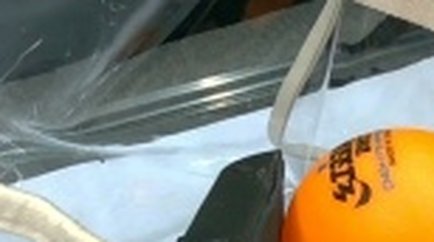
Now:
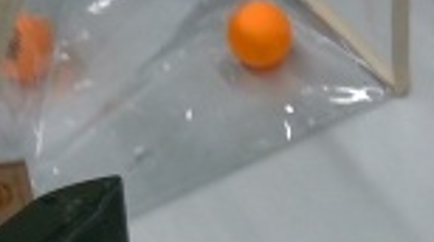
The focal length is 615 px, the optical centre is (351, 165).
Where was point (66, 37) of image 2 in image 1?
out of view
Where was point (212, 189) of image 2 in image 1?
out of view
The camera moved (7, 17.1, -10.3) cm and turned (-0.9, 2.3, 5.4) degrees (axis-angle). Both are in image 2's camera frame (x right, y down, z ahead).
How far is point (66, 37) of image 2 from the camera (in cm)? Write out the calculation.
Match in image 1: out of view, so can't triangulate
Depth ≈ 39.9 cm
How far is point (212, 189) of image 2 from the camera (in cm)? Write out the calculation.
Match in image 1: out of view, so can't triangulate
Depth ≈ 33.0 cm
